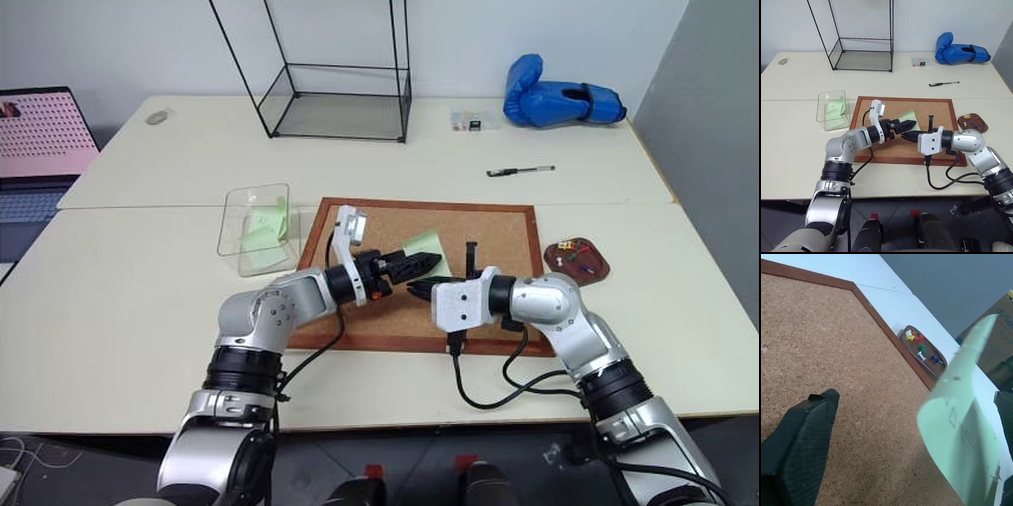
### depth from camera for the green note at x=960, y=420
Approx. 10.0 centimeters

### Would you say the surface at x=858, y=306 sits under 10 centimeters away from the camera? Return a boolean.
False

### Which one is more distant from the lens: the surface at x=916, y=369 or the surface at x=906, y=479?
The surface at x=916, y=369

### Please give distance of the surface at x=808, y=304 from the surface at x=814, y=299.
Approx. 1.6 centimeters

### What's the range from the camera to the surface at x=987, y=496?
Approx. 11.1 centimeters

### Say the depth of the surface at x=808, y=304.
Approx. 22.1 centimeters

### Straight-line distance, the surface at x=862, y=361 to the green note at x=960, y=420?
Approx. 13.8 centimeters

